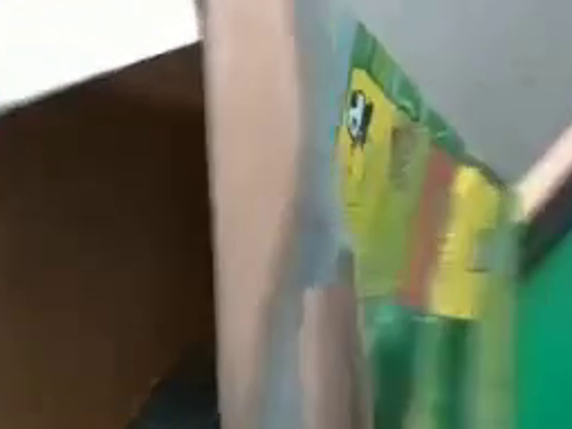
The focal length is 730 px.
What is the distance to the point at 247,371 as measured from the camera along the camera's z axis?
0.232 ft

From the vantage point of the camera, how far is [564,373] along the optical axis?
1.587 feet

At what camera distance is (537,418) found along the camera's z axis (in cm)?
47.8

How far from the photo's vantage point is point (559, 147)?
0.543m

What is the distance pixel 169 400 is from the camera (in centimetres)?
8.2

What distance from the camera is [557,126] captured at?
587mm
